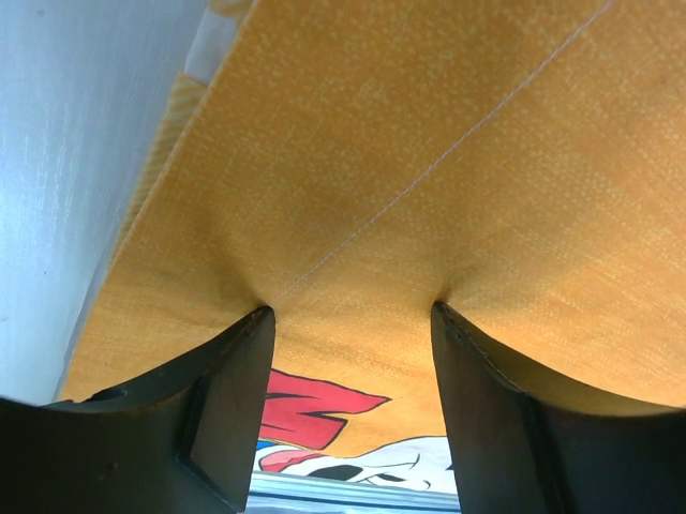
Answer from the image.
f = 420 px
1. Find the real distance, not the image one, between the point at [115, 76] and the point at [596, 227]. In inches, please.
Approx. 5 in.
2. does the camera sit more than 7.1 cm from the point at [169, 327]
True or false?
True.
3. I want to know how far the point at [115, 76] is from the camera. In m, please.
Approx. 0.08 m.
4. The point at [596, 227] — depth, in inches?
Approx. 4 in.
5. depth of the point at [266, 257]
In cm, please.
Approx. 12 cm.
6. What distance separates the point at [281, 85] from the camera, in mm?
Approx. 81 mm.
